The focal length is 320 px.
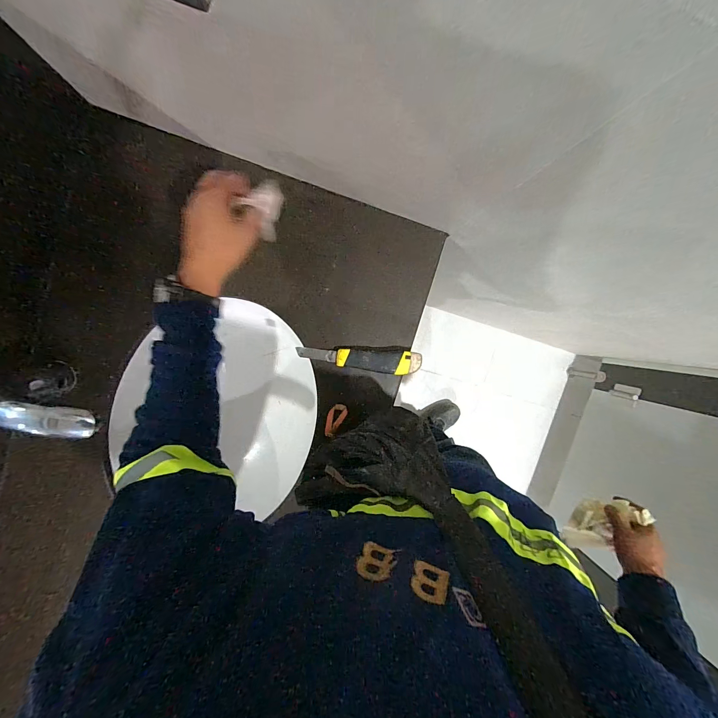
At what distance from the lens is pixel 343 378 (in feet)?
1.828

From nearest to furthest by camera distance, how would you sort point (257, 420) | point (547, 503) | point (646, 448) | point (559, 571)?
1. point (559, 571)
2. point (257, 420)
3. point (646, 448)
4. point (547, 503)

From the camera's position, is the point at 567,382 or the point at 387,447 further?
the point at 567,382

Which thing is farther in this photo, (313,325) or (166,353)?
(313,325)

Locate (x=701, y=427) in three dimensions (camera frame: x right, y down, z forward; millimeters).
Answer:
(1011, 203, 947)

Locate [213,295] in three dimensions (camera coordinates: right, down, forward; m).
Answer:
(-0.174, -0.077, 0.385)

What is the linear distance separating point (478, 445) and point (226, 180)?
1449 mm

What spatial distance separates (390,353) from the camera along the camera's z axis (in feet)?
1.788

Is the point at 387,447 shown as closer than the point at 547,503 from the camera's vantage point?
Yes

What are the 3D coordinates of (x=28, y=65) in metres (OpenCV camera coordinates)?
(-0.398, -0.353, 0.386)

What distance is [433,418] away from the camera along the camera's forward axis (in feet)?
4.600

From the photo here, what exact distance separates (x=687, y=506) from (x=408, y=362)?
107.7 cm

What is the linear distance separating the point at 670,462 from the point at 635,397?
0.785 feet

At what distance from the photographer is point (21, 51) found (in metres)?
0.374

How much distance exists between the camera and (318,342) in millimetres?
559

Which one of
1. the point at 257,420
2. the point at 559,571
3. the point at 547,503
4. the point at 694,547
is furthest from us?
the point at 547,503

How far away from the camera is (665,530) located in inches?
38.99

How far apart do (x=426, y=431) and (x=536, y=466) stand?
4.645 ft

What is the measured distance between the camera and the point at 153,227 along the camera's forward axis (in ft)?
1.958

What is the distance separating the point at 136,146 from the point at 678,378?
1566mm

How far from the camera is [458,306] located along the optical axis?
4.613 feet

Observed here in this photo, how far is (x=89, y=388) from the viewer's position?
1.769ft
